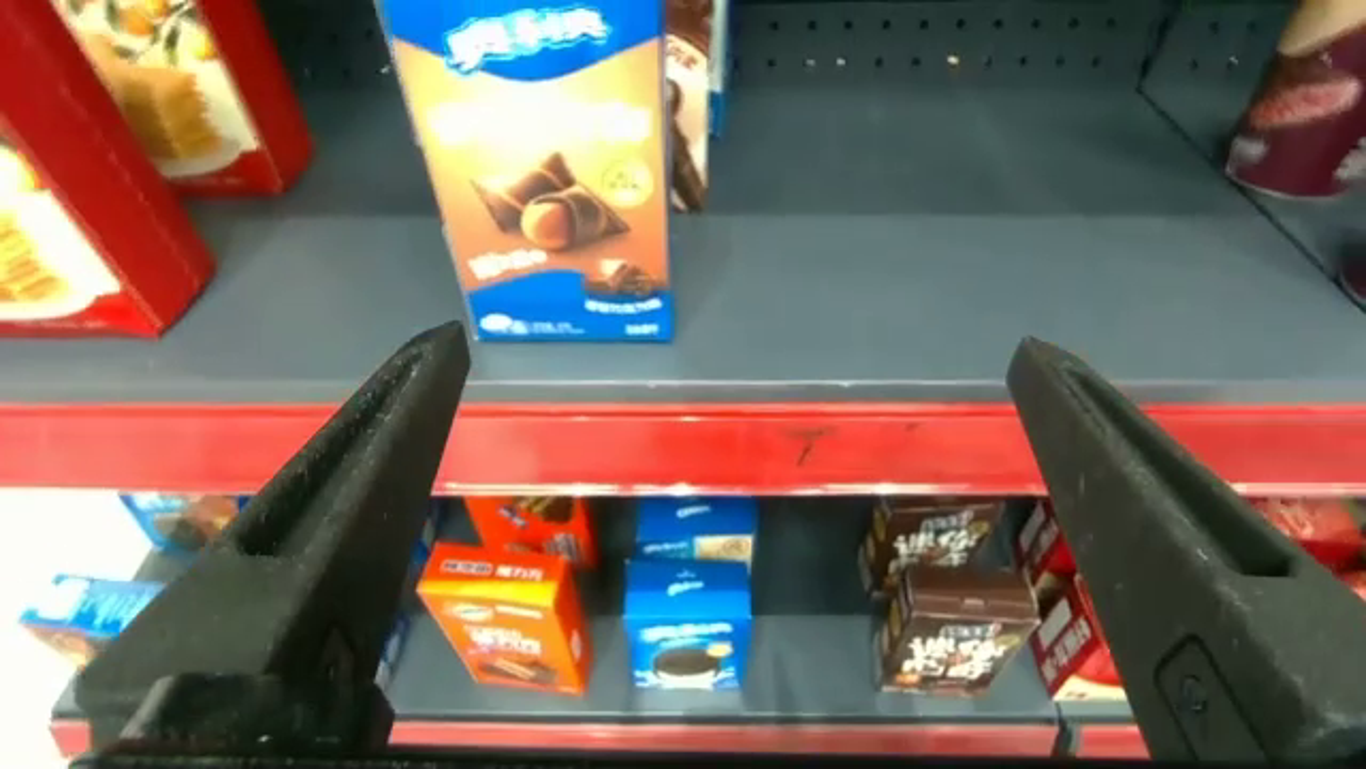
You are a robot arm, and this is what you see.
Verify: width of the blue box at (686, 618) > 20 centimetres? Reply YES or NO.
NO
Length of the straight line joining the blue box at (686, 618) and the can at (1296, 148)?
47.8 centimetres
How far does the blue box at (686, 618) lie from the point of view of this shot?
54.6 centimetres
